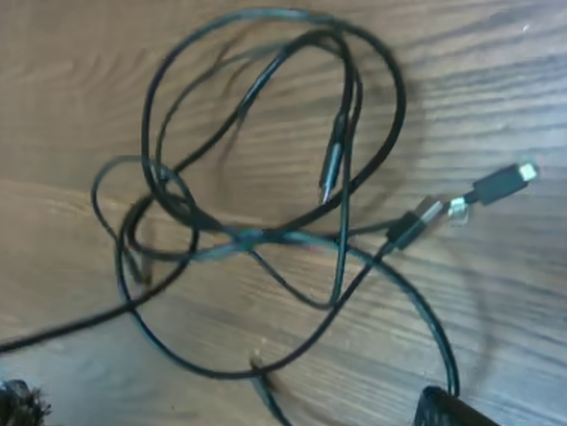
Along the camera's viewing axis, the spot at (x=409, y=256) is 27.9cm out.
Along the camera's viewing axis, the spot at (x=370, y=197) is 29.0cm out.
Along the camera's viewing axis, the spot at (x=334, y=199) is 30.3cm out.
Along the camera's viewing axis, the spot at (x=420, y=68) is 27.1cm out.
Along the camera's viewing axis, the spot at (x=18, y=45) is 49.3cm out.
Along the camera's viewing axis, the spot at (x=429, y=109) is 26.9cm out.
